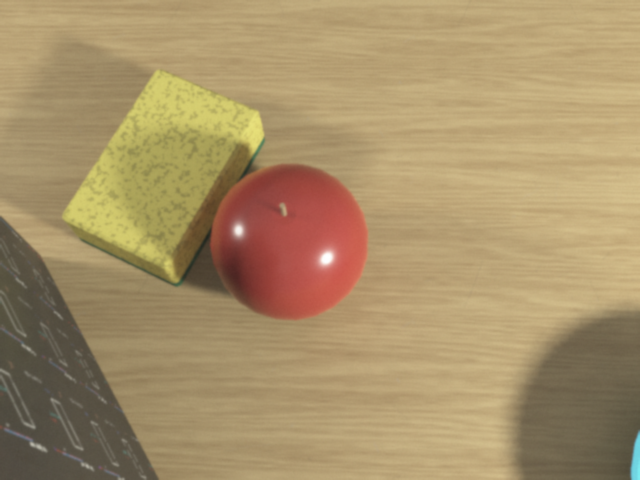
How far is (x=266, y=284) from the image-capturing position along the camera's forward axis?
16.70 inches

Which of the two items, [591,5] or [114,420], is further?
[591,5]

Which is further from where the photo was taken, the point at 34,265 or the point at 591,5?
the point at 591,5

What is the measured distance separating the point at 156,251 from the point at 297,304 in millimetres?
86

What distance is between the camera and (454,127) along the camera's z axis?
20.50 inches

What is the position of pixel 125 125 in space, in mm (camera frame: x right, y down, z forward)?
(-110, -65, 491)

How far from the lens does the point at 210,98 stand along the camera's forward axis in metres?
0.49

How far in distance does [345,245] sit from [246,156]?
104mm

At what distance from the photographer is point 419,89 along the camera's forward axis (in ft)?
1.74

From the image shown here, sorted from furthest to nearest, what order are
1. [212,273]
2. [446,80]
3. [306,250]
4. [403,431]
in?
[446,80]
[212,273]
[403,431]
[306,250]

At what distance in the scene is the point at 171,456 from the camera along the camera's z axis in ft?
1.50

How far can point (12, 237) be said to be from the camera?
442mm

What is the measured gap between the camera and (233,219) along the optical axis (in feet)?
1.41

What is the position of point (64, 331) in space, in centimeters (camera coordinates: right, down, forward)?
(-12.7, 4.5, 43.1)

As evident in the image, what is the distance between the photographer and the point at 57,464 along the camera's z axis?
276 millimetres

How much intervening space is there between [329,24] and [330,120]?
0.07 m

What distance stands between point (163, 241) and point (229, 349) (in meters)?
0.07
